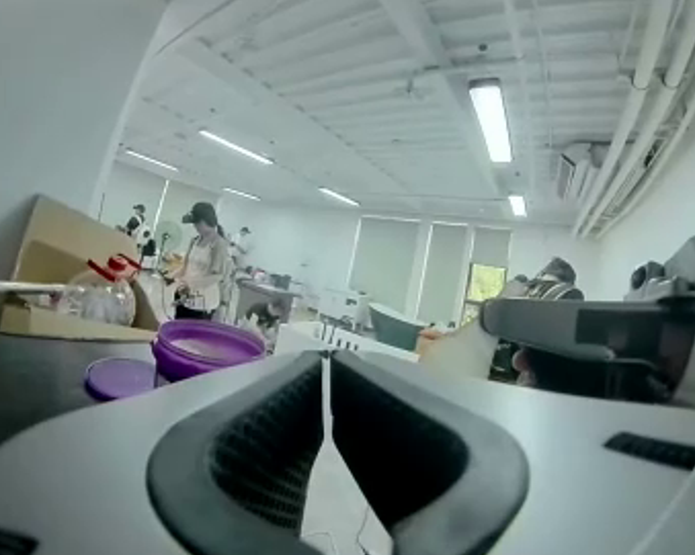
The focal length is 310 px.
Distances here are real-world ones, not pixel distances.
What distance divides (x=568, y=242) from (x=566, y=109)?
114.82 inches

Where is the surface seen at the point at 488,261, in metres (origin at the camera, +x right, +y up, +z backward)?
(2.180, 0.194, -4.648)

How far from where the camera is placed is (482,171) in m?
3.222

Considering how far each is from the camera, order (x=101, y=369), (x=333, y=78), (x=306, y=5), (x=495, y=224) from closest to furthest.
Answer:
(x=101, y=369) → (x=306, y=5) → (x=333, y=78) → (x=495, y=224)

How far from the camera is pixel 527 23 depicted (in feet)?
4.089

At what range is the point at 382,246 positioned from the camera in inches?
198.29

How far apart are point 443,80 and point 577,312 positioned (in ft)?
6.716

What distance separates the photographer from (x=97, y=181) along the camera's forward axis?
47.97 inches

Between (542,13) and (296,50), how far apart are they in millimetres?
1690

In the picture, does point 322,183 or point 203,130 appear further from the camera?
point 322,183

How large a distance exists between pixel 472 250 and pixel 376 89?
317.9 centimetres

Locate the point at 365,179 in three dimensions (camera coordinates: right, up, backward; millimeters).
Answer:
(302, 1519, -4652)

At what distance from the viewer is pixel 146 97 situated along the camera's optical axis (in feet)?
9.532

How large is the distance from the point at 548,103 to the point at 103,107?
9.848 feet

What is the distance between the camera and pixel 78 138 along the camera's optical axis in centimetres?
106.3

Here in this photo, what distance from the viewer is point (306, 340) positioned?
3317 millimetres

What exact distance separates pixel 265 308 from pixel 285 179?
2083 millimetres

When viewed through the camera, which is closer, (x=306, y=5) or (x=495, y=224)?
(x=306, y=5)

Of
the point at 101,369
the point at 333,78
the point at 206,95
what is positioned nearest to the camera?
the point at 101,369

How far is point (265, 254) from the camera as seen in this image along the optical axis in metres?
5.516

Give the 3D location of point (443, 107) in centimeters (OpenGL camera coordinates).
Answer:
(88.7, 146.8, -242.1)

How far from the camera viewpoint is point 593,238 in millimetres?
4146

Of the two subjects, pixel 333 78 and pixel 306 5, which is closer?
pixel 306 5
